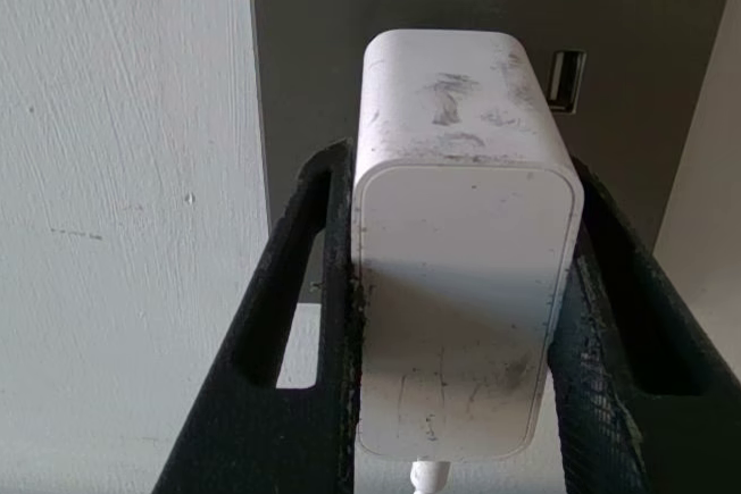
<question>Find the true width of the small white rounded adapter @ column 461, row 237.
A) 1.8 inches B) 1.1 inches</question>
<answer>B</answer>
<question>farther from camera: the small white rounded adapter @ column 461, row 237 or the dark grey square wall socket @ column 335, row 9?
A) the dark grey square wall socket B) the small white rounded adapter</question>
<answer>A</answer>
<question>What is the true length of the small white rounded adapter @ column 461, row 237, not its size in pixels?
A) 2.8 inches B) 9.1 inches C) 5.1 inches D) 16.5 inches</question>
<answer>A</answer>
<question>What's the spatial distance between the small white rounded adapter @ column 461, row 237 and the dark grey square wall socket @ column 335, row 9?
A) 9.1 inches B) 17.2 inches C) 4.8 inches D) 2.5 inches</question>
<answer>D</answer>
